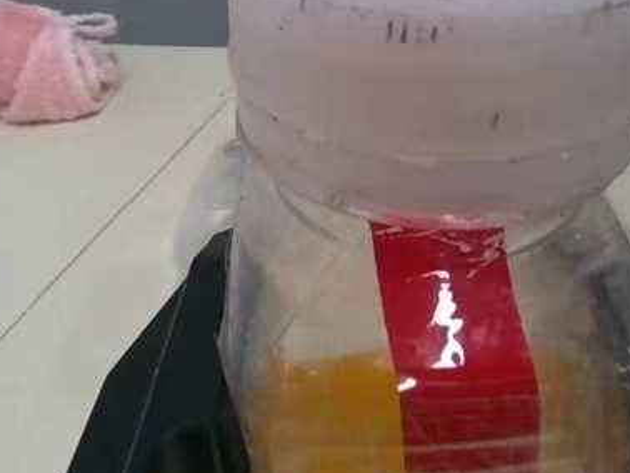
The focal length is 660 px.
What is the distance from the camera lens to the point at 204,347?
0.223ft

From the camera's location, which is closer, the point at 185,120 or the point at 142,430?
the point at 142,430

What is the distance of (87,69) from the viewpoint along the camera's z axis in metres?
0.52

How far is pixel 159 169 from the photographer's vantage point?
1.465ft

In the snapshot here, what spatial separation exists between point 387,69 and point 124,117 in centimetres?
50.3

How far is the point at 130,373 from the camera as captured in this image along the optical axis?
0.218 ft

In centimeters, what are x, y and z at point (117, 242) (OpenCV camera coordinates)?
(-10.9, 0.3, 37.6)

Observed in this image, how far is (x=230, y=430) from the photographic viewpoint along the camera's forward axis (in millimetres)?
63

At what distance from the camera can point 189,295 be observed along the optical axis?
0.07 meters

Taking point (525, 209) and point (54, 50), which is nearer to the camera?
point (525, 209)

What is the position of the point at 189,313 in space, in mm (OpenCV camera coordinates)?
(-13, 8, 71)

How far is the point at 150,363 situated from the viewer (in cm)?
6.7

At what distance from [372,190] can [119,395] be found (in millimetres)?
31

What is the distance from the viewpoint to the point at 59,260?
365mm

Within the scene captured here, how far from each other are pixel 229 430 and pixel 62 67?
0.50m

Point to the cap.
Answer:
(449, 9)

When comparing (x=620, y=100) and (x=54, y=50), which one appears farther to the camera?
(x=54, y=50)

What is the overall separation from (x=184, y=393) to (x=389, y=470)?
0.79 inches
